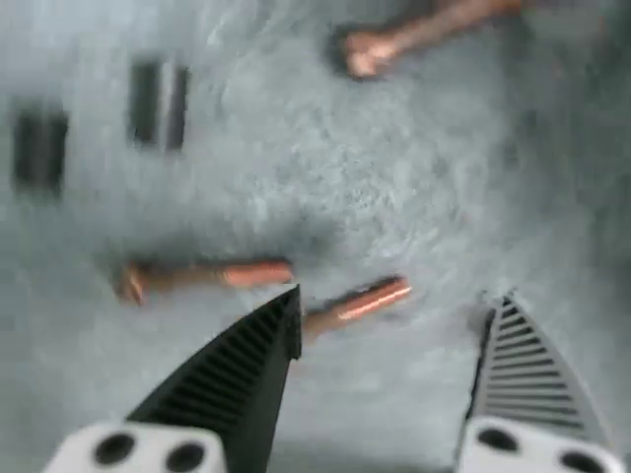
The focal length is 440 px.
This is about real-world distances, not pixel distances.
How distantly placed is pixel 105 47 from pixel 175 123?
0.123 feet

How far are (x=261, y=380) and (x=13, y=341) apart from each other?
0.182 m

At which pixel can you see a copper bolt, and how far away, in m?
[353, 302], 0.189 m

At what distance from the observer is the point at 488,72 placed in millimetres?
155

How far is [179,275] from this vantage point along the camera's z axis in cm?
19.1

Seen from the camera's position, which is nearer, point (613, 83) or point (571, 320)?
point (613, 83)

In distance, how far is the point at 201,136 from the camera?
175mm

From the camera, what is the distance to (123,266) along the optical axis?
19.7 centimetres

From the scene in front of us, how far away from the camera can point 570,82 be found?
0.504ft

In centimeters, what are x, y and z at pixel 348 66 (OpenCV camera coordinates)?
(1.2, -6.1, 16.0)

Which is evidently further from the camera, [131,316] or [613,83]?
[131,316]

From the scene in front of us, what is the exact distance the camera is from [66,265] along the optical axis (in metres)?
0.200

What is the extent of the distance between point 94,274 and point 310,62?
0.132 metres

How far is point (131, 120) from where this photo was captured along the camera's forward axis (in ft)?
0.576

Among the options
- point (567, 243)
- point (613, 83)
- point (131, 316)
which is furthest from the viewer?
point (131, 316)

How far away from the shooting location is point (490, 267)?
0.180 meters

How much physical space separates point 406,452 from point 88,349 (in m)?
0.159

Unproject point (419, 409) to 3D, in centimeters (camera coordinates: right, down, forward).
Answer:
(4.7, 7.9, 20.3)
